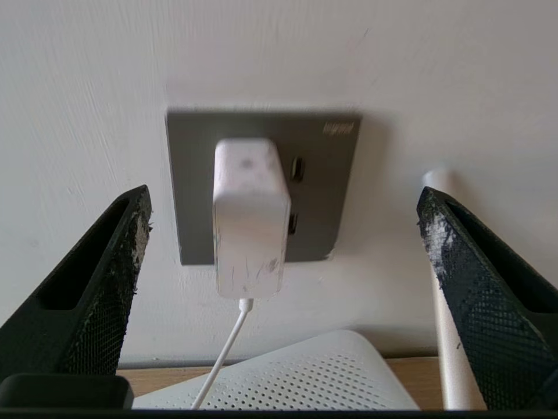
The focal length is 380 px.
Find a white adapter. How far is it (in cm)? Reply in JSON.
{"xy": [251, 202], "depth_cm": 14.0}
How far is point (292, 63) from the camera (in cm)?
16.0
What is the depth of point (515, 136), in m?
0.183
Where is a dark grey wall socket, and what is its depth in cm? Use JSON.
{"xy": [313, 137], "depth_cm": 17.3}
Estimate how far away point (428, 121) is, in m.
0.177
